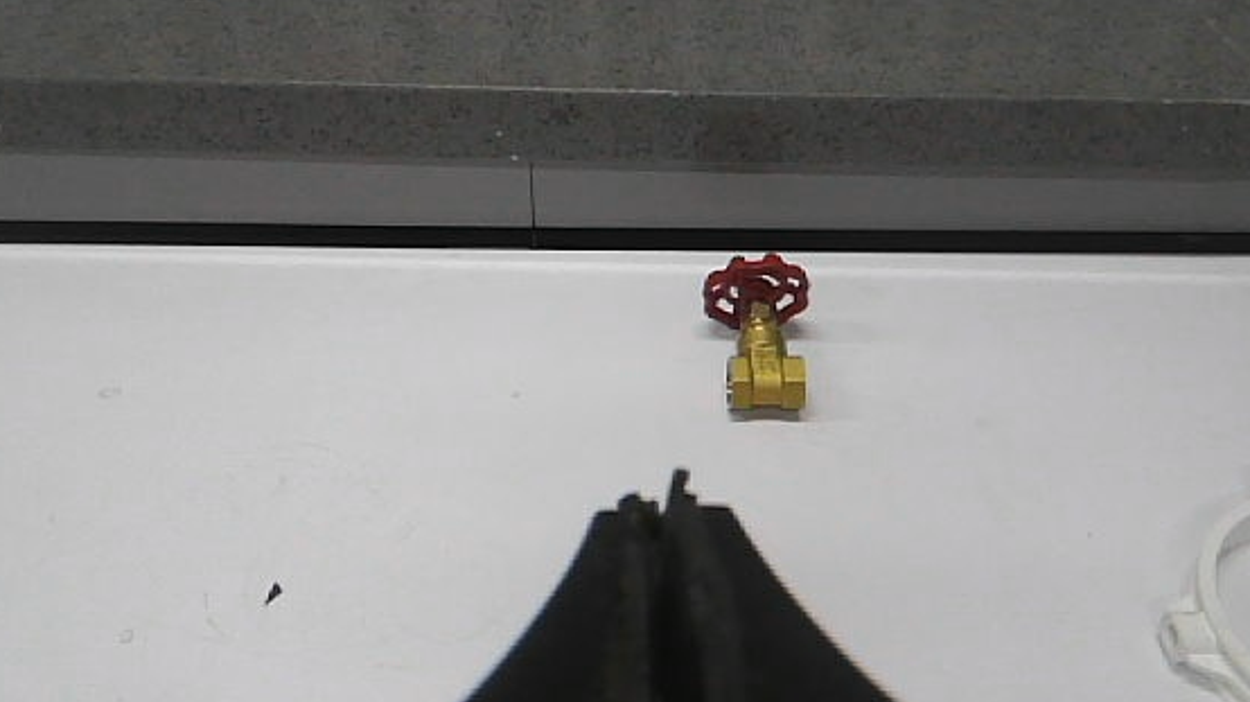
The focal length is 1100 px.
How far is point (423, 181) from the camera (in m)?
0.58
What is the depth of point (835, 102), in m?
0.54
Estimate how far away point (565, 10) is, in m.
0.61
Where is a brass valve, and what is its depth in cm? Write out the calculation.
Pixel: (752, 296)
Opposite edges: (755, 260), (755, 407)
Size in pixels = 407 - 260 = 147 px
Real size ≈ 7.2 cm
Distance from the camera = focal length * real size / size in pixels = 1100 * 7.2 / 147 = 53.9 cm
